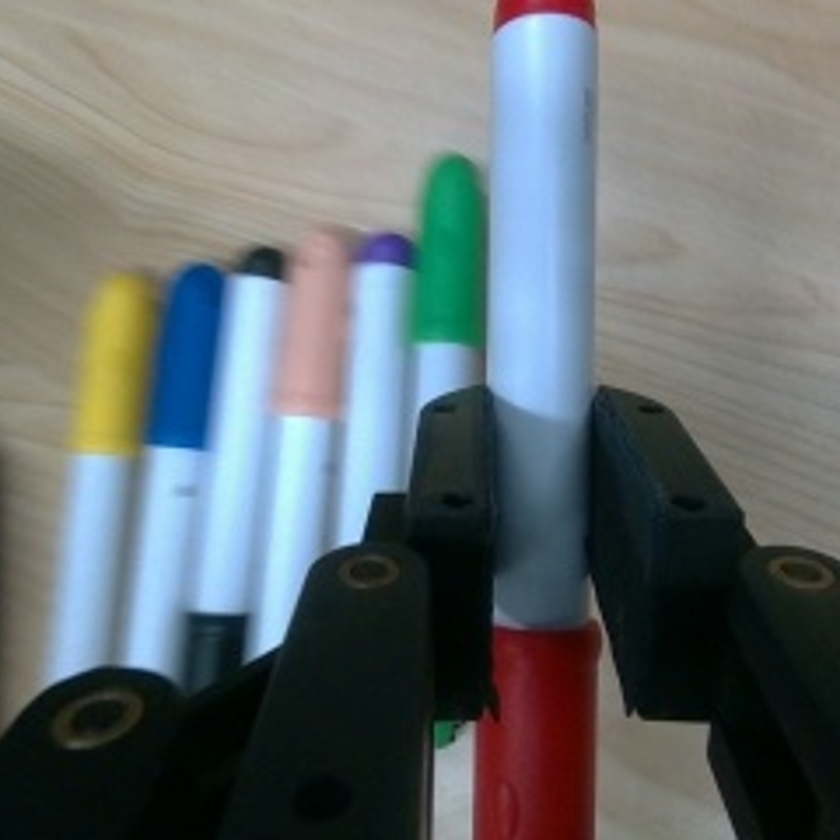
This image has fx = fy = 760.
[request] Give me the width of the pink cap @ column 313, row 341, please. Measure in millimeters. A rough figure will do. Answer in JSON.
[reply] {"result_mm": 15}
[request] How long is the pink cap @ column 313, row 341, measured along its longest visible side (millimeters)? A rough figure will do. Answer in JSON.
[reply] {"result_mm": 45}
